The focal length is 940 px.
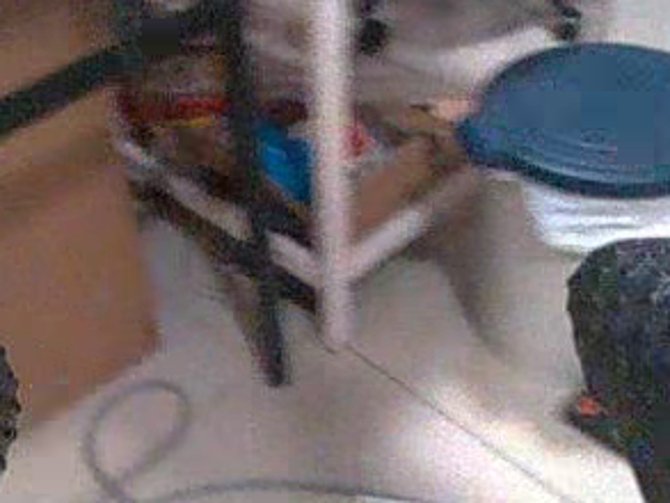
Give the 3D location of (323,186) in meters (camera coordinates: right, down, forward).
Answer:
(-0.013, -0.067, 0.963)

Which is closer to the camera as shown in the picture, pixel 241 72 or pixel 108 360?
pixel 241 72

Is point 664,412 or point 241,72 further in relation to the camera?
point 241,72

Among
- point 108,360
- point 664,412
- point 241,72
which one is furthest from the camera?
point 108,360

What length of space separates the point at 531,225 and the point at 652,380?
86.0 cm

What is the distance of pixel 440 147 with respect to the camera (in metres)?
1.197

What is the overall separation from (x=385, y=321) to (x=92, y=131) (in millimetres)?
441

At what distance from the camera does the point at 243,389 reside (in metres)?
1.065

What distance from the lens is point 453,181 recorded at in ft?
3.818

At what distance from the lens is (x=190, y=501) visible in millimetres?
958

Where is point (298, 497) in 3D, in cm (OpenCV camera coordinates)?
(-3.9, 25.6, 96.4)

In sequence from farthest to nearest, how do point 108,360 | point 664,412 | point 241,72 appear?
point 108,360
point 241,72
point 664,412

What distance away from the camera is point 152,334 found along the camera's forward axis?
1087 millimetres

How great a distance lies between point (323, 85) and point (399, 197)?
0.274 metres

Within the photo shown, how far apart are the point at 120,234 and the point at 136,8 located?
289 millimetres

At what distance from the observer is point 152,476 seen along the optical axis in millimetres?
979

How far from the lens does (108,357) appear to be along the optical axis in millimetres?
1053

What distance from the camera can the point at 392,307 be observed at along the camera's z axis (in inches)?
45.63

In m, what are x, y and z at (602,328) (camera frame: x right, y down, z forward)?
(0.027, 0.008, 0.097)

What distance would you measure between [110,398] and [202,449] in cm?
13.3

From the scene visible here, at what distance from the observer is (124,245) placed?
98.5 cm

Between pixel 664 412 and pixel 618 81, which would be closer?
pixel 664 412

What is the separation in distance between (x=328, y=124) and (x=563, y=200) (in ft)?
0.761
